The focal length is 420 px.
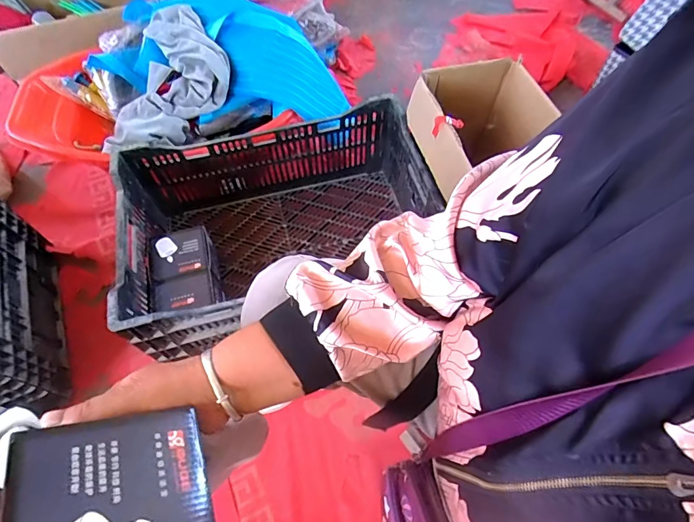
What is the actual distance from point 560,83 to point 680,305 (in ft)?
4.32

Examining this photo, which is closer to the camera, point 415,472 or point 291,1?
point 415,472

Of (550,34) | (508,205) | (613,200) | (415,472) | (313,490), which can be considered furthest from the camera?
(550,34)

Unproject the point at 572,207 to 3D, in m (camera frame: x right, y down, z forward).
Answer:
(0.110, -0.026, 0.202)

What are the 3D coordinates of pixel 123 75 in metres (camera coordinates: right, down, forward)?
(-0.562, -0.467, 1.045)

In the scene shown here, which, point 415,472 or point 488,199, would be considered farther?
point 415,472

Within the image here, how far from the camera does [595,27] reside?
135.4 centimetres

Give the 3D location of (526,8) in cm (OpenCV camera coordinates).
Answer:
(61.5, -86.3, 142.0)

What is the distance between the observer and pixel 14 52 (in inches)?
43.90

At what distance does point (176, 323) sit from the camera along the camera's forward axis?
703 millimetres

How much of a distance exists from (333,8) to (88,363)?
1.32 m

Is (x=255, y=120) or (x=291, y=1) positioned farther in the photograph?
(x=291, y=1)

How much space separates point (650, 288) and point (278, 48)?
1.02 meters

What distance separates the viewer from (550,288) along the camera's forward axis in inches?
8.55

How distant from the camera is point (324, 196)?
3.476 feet

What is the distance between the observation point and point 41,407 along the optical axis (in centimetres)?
76.0

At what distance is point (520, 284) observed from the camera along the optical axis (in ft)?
0.78

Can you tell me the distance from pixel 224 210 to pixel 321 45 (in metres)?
0.68

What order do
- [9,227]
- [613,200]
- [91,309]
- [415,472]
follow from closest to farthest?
[613,200] → [415,472] → [9,227] → [91,309]

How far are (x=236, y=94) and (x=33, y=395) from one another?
0.74 meters

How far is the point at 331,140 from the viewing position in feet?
3.17

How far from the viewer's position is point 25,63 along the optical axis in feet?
3.76

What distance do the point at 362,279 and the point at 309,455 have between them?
1.787 feet
